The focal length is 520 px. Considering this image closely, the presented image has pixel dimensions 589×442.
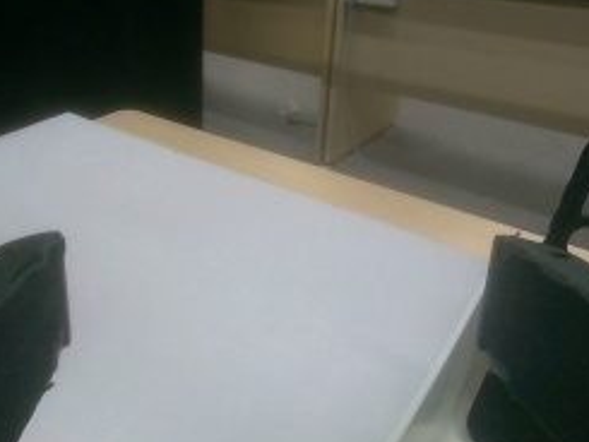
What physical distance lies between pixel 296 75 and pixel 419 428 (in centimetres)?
255.3

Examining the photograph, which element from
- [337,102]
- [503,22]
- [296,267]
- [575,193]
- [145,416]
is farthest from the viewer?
[337,102]

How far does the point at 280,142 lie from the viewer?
2167 mm

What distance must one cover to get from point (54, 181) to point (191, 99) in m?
1.121

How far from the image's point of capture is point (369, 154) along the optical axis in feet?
6.961

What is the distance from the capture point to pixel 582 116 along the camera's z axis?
1.527 meters

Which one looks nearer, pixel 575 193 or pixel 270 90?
pixel 575 193

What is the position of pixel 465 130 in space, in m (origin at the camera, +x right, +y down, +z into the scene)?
(0.722, -0.387, 2.357)

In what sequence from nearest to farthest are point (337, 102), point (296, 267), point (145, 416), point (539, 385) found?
point (539, 385)
point (145, 416)
point (296, 267)
point (337, 102)

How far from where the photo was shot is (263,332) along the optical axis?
1.135 feet

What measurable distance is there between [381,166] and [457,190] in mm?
292

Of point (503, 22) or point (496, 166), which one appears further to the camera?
point (496, 166)

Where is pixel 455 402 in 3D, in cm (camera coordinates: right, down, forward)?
(8.5, 9.7, 29.2)

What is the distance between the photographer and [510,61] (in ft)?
5.075

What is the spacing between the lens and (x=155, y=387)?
30.1 centimetres

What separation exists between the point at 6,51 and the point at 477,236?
1227 mm

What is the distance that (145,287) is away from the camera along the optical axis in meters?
0.377

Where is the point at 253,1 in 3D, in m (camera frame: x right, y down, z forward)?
(-0.147, -0.779, 1.848)

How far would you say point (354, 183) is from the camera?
0.567 metres

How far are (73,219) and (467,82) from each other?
1.441m

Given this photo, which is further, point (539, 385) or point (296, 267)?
point (296, 267)

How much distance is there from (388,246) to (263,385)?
17.7cm

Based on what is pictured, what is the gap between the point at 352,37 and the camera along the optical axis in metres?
1.731
